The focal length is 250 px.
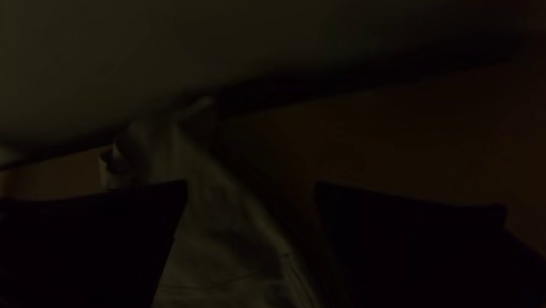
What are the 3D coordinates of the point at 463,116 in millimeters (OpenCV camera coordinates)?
(135, -21, 139)

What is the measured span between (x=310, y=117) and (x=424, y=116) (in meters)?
0.079

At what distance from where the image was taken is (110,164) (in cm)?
18.9

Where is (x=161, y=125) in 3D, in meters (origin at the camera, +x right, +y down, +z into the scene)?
(-0.093, -0.022, 0.196)

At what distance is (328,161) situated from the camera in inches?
6.22

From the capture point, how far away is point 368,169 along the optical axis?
0.494 feet

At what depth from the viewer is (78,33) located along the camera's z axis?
0.107 metres

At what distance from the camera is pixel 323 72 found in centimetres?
19.7

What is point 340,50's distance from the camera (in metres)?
0.172

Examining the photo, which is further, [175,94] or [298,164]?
[175,94]

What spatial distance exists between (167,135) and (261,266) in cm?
12.1

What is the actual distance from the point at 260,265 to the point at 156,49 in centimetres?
15.5

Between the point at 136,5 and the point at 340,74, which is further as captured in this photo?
the point at 340,74

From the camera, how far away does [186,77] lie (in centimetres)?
17.8

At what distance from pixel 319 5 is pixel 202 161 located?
12.4 centimetres

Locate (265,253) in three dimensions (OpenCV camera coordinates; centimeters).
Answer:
(-0.4, 6.3, 15.2)

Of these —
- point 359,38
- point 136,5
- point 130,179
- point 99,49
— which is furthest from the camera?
point 130,179

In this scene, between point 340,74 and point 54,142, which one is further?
point 54,142

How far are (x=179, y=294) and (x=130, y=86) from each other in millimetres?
166

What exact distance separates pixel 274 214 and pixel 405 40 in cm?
16.1

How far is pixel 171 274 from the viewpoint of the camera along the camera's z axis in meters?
0.160

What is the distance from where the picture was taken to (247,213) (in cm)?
16.2

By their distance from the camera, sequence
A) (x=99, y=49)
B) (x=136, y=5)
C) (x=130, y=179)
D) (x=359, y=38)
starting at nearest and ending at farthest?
(x=136, y=5)
(x=99, y=49)
(x=359, y=38)
(x=130, y=179)
